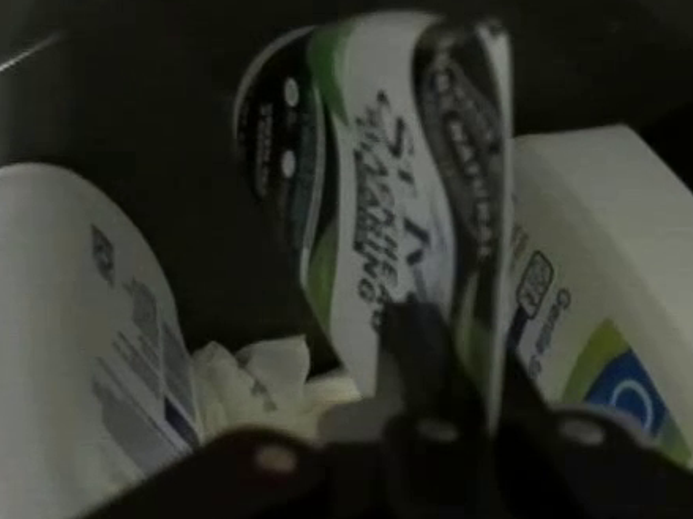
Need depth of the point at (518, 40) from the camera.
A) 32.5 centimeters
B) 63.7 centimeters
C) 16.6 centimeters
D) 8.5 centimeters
A)
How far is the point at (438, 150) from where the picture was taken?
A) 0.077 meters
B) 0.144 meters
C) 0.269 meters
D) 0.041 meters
B)
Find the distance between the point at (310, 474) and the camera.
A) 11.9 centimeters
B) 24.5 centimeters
A)
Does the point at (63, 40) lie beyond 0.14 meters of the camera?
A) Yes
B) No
A)
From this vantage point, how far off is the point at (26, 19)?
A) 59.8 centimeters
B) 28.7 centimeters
B)
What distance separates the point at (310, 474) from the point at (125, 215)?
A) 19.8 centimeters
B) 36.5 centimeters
A)
